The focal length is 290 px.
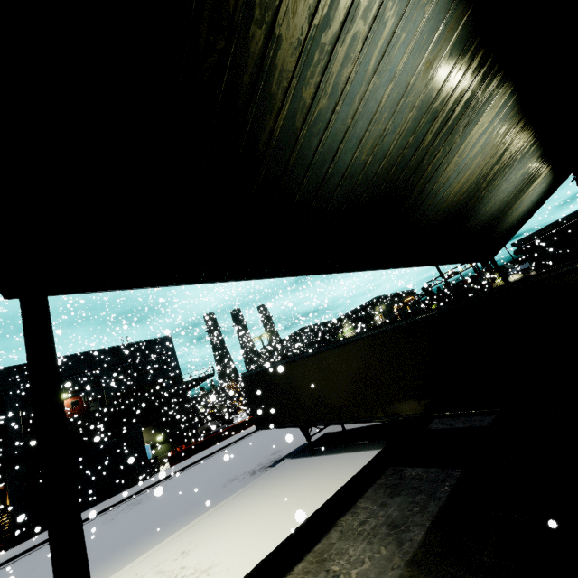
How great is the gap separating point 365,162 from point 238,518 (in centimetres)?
1022

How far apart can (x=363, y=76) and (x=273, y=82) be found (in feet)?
5.28

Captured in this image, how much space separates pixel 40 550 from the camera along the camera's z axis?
16.7 metres

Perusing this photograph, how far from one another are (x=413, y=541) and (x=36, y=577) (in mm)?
15995

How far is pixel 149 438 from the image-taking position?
33781mm

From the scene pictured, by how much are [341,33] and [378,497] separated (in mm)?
9866

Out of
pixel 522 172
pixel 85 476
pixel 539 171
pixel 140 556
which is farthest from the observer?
pixel 85 476

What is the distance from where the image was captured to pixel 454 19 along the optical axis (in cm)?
463

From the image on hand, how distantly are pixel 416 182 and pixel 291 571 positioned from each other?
9319mm

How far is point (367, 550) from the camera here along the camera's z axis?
5965 millimetres

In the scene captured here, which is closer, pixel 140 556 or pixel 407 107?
pixel 407 107

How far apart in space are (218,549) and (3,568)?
18.9m

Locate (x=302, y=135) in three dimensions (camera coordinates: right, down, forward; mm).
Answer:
(213, -2344, 4398)

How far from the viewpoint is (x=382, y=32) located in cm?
405

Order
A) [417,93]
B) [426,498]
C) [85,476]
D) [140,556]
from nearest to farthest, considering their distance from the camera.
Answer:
1. [417,93]
2. [426,498]
3. [140,556]
4. [85,476]

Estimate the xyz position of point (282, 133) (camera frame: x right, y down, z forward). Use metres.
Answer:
(-0.10, -2.25, 4.17)

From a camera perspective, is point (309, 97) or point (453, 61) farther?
point (453, 61)

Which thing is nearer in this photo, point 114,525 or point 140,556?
point 140,556

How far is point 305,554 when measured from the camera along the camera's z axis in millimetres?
6527

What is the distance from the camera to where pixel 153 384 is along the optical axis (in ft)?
120

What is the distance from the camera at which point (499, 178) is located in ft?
34.4

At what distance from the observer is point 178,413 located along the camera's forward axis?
35562 mm

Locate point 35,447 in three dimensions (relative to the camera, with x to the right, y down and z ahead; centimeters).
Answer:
(-2457, 1537, 2803)
